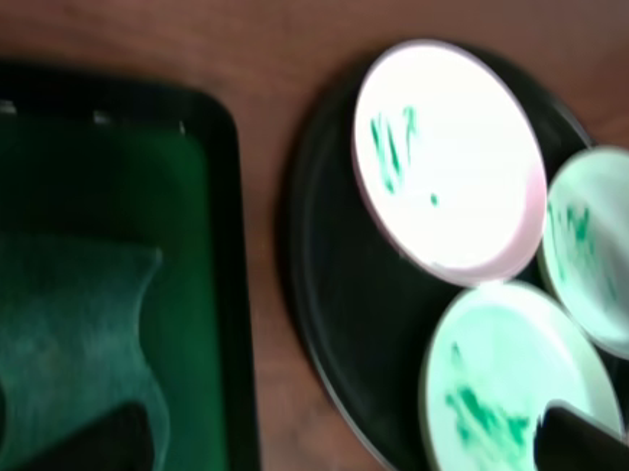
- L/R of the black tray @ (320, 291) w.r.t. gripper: Left.
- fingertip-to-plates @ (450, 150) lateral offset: Right: 84 millimeters.
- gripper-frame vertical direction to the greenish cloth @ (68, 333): Down.
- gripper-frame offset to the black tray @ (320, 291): Left: 14 millimeters / down: 74 millimeters / forward: 185 millimeters.
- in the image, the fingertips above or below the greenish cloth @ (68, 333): Below.
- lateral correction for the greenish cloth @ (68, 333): Left.
